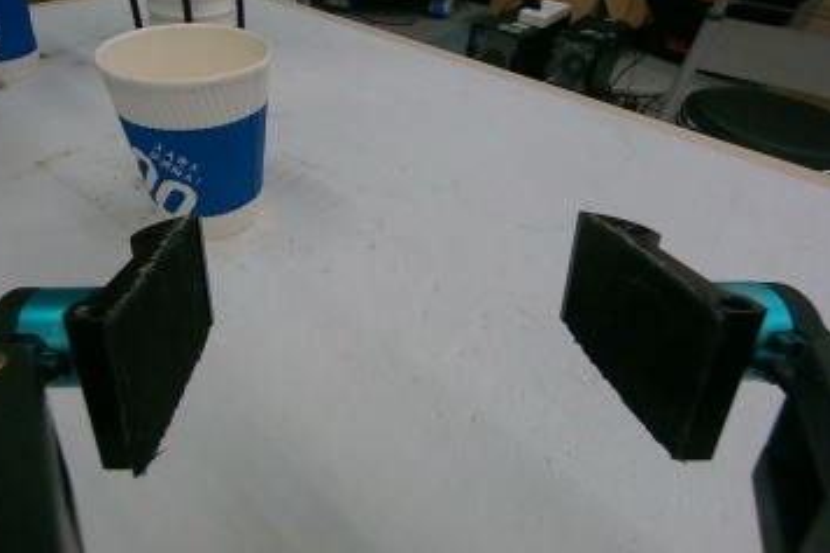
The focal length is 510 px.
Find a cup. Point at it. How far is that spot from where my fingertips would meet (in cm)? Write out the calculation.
Where the fingertips would meet: pixel (387, 301), depth ≈ 11.2 cm
Cup: pixel (192, 143), depth ≈ 23.2 cm
Ahead = object depth - fingertip depth = 23.2 - 11.2 = 12.0 cm
Right of the fingertips ≈ -8.0 cm
Down from the fingertips ≈ -6.5 cm
Straight-line distance = √(ahead² + right² + down²) = √(12.0² + (-8.0)² + (-6.5)²) = 15.8 cm
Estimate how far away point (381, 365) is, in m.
0.220
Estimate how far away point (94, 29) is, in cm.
51.2
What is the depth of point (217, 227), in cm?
27.0
